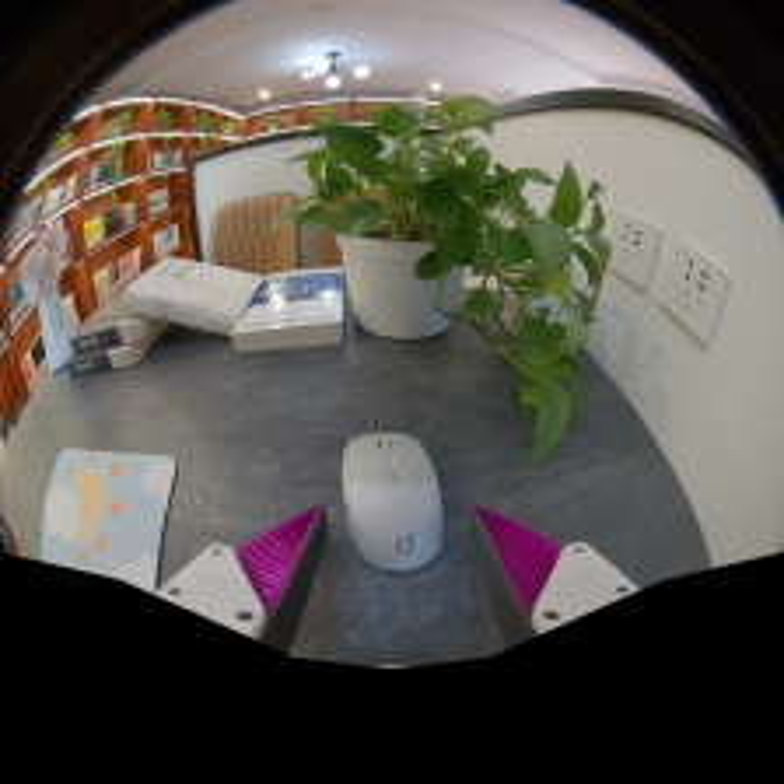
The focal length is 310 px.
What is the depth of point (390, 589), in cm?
16.2
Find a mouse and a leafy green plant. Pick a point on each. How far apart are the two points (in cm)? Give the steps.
Mouse: at (390, 484), depth ≈ 17.9 cm
Leafy green plant: at (561, 274), depth ≈ 17.8 cm
Offset in the image plane ≈ 18.2 cm
Depth offset = 17.9 − 17.8 = 0.1 cm
Total distance = √(offset in the image plane² + depth offset²) = √(18.2² + 0.1²) = 18.2 cm
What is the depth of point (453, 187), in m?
0.203
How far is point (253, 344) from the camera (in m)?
0.345
